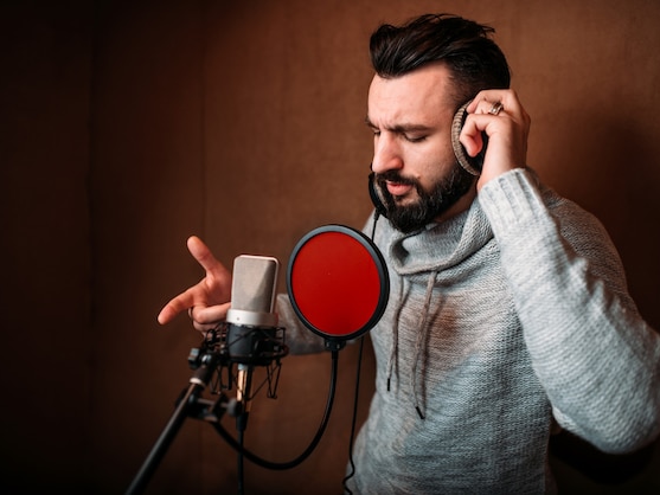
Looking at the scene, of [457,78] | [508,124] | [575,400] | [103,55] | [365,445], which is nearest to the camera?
[575,400]

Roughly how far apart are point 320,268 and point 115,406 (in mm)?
1348

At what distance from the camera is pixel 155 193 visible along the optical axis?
187 centimetres

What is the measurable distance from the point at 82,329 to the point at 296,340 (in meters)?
0.86

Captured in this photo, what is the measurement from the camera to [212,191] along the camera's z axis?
1899mm

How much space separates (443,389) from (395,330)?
7.4 inches

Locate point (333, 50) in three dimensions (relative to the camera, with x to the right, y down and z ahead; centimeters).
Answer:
(1, -65, 174)

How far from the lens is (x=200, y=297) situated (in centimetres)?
124

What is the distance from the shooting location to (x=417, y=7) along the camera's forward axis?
5.30 feet

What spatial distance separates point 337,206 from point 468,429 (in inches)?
33.2

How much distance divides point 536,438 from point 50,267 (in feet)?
5.02

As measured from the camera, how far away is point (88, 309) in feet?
6.25

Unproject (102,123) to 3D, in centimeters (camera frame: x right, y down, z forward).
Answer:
(-78, -42, 183)

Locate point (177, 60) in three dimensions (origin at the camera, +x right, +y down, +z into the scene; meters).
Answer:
(-0.53, -0.65, 1.85)

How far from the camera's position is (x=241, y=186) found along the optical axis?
188 cm

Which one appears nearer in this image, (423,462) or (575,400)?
(575,400)

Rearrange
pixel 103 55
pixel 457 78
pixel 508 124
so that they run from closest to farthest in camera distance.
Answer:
1. pixel 508 124
2. pixel 457 78
3. pixel 103 55

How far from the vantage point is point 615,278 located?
108 cm

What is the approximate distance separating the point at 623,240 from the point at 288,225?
1.02m

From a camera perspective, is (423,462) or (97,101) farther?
(97,101)

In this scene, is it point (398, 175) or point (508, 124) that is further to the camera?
point (398, 175)

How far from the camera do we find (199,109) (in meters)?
1.88

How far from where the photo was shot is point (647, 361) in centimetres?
90
